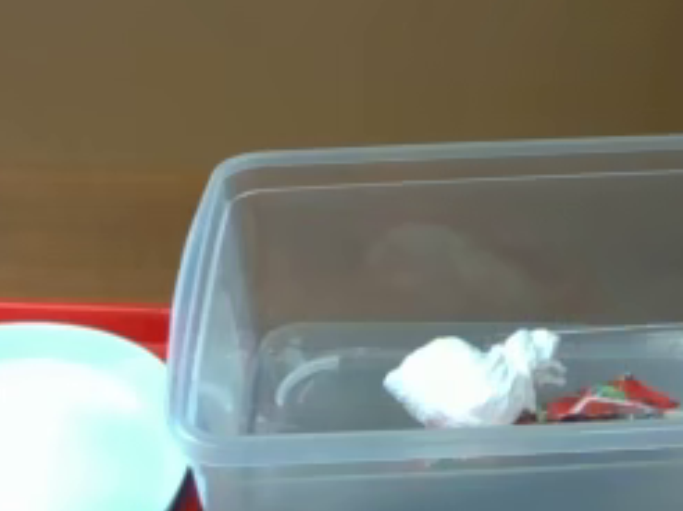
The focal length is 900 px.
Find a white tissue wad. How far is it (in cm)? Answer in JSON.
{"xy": [462, 387], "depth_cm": 36.2}
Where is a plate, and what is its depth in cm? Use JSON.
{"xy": [18, 409], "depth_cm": 38.6}
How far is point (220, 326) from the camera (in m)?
0.319
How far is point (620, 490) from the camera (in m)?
0.247
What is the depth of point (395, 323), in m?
0.425
